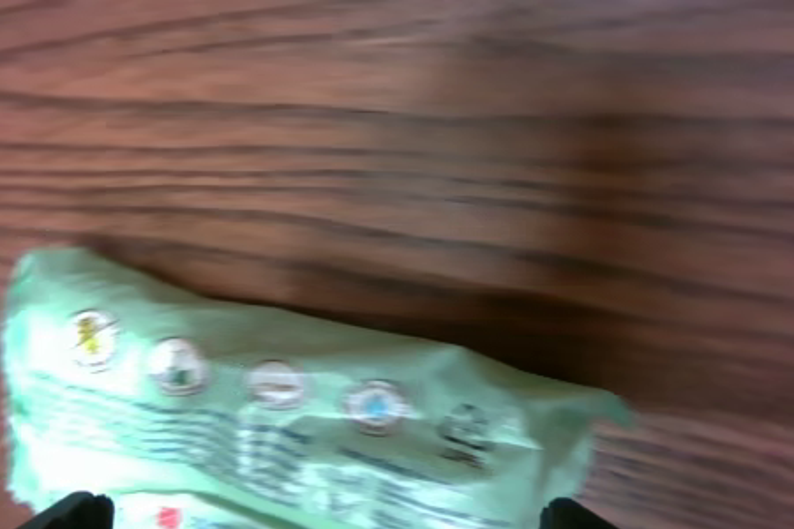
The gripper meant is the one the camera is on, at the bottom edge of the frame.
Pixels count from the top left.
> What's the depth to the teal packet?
Maybe 10.8 centimetres.
